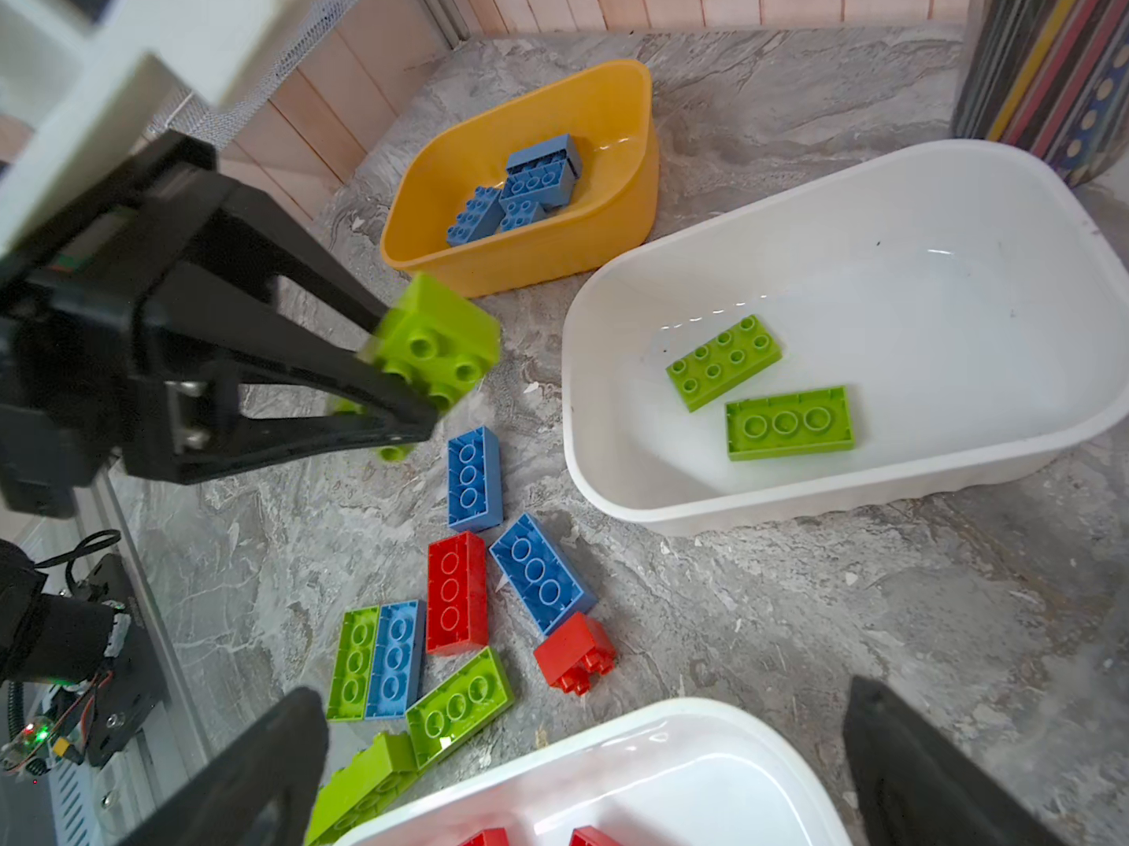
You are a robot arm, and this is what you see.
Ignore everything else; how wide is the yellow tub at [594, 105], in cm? 24.6
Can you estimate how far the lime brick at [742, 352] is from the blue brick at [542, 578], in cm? 17.2
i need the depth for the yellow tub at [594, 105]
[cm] 46.0
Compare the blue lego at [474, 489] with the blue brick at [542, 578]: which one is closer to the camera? blue brick
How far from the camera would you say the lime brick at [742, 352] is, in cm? 31.9
